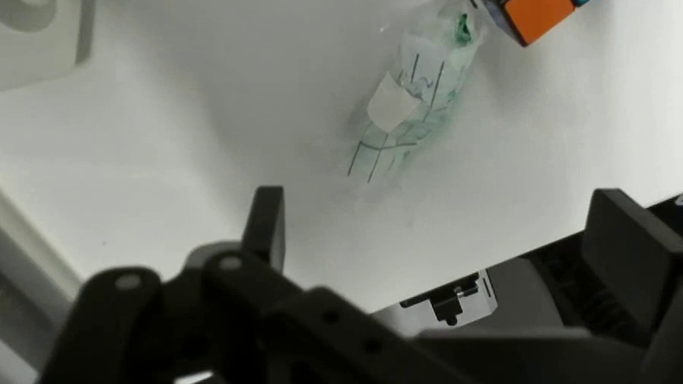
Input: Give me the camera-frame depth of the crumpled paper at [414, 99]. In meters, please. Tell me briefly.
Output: The depth of the crumpled paper at [414, 99] is 0.244 meters.
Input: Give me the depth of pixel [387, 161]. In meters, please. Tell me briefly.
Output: The depth of pixel [387, 161] is 0.261 meters.
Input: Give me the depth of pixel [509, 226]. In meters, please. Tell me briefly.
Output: The depth of pixel [509, 226] is 0.300 meters.
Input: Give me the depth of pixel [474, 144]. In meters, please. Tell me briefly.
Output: The depth of pixel [474, 144] is 0.264 meters.
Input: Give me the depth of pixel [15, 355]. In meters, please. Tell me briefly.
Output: The depth of pixel [15, 355] is 0.216 meters.
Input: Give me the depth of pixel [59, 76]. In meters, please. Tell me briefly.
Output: The depth of pixel [59, 76] is 0.196 meters.
